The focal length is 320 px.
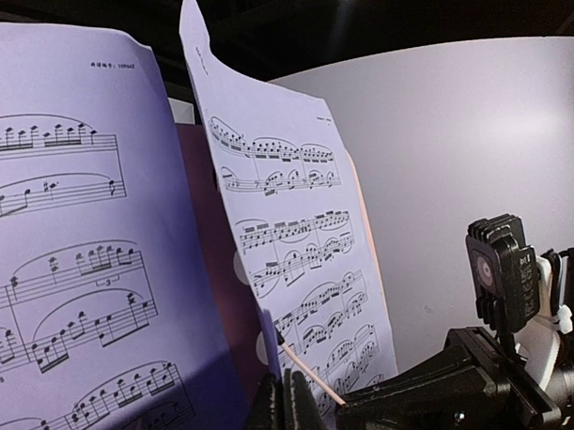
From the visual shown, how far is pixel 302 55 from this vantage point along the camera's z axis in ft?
10.06

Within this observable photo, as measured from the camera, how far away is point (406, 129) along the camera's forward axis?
1.945 feet

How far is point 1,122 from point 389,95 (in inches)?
25.02

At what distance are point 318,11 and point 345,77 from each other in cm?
218.6

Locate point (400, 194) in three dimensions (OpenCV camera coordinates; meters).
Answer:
(0.227, -0.040, 0.616)

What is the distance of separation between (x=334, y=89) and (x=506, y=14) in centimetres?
244.2

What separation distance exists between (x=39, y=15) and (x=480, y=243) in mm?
2732

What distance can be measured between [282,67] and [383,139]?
120.05 inches

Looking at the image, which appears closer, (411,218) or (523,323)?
(523,323)

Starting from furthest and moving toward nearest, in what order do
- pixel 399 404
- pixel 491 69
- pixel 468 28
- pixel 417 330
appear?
pixel 468 28, pixel 417 330, pixel 491 69, pixel 399 404

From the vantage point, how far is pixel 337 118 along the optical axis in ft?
2.11

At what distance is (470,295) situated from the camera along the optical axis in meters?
0.58

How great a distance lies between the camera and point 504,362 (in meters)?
0.14

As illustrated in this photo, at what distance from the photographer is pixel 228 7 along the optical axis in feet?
7.95

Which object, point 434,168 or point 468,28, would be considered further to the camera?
point 468,28

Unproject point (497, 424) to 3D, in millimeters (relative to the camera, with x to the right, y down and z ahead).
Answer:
(109, 107, 116)

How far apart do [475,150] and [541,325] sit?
1.699ft

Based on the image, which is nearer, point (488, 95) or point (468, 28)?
point (488, 95)

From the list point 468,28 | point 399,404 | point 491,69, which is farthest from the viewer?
point 468,28

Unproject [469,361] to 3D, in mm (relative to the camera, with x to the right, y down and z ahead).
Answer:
(102, 81, 147)

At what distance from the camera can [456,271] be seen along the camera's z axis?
59.2cm

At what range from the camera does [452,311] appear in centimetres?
60.2

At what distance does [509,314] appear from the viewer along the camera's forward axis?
0.12 metres
